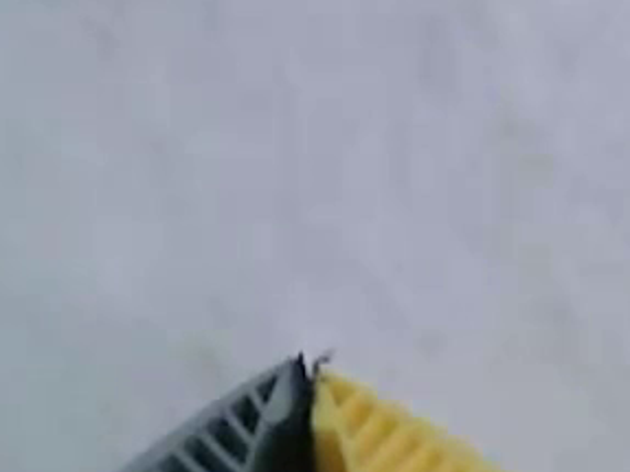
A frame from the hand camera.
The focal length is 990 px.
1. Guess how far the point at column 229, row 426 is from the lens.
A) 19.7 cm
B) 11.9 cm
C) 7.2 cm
B)
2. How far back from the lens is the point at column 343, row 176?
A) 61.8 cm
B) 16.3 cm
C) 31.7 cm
B)
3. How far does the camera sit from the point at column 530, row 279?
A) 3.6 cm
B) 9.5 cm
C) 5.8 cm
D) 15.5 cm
D)
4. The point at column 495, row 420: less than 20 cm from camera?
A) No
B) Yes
B)
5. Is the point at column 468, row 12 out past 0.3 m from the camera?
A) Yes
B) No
B)
